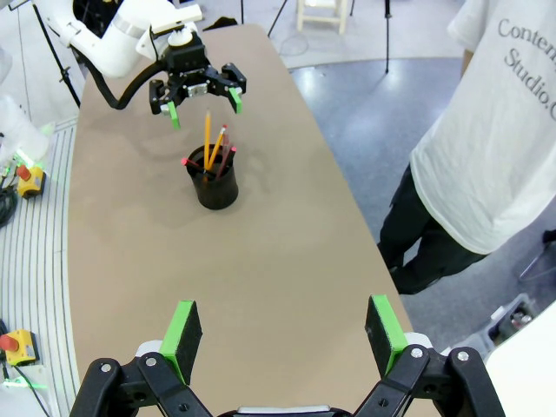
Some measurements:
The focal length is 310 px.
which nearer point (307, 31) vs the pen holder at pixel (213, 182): the pen holder at pixel (213, 182)
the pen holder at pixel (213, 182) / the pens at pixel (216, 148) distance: 60 millimetres
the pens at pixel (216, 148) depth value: 525 millimetres
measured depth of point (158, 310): 504 millimetres
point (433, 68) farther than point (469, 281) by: 920 millimetres
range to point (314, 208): 602 millimetres
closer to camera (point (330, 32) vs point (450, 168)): point (450, 168)
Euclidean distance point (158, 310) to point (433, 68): 2887 millimetres
